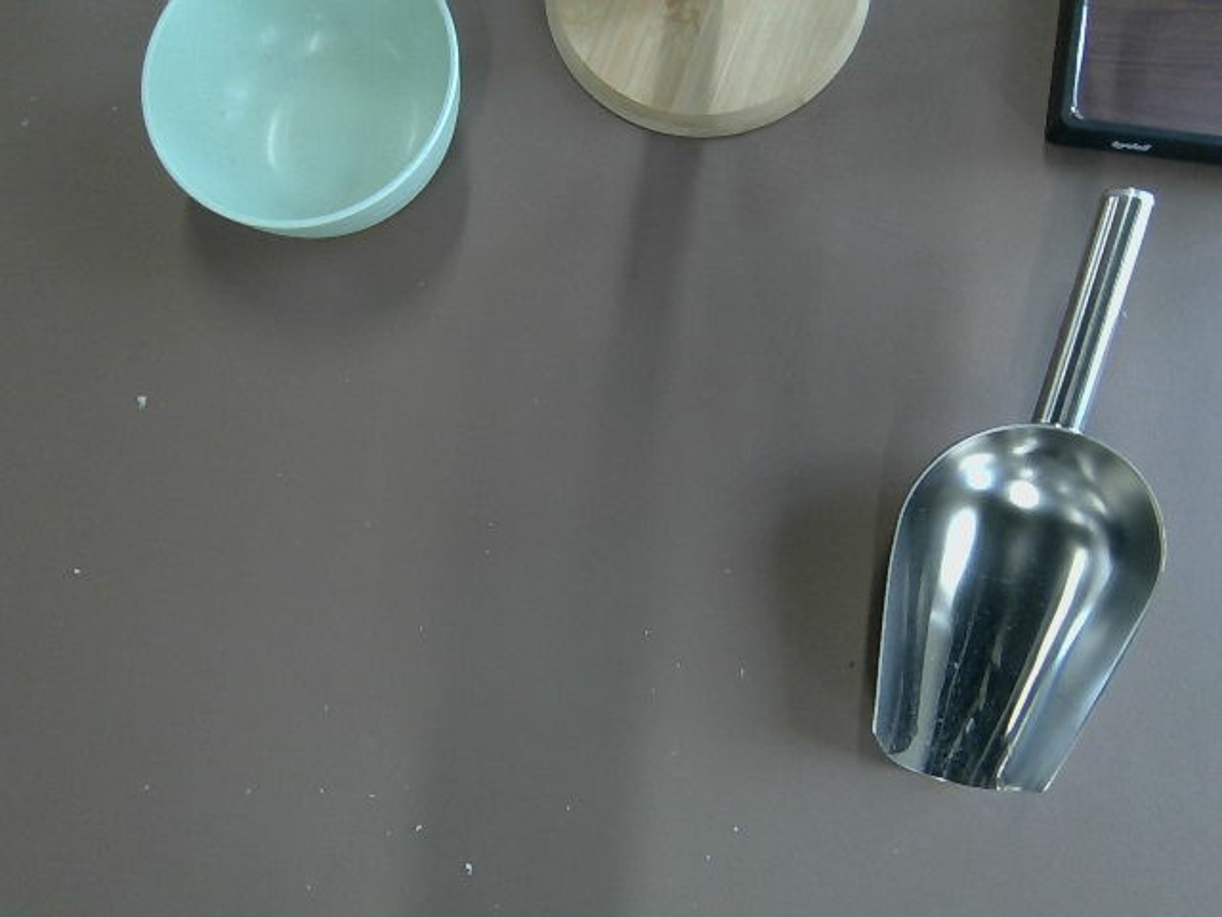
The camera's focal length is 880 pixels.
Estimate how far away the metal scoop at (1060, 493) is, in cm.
31.4
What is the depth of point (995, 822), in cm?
35.8
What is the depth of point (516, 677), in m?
0.38
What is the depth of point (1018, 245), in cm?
38.7
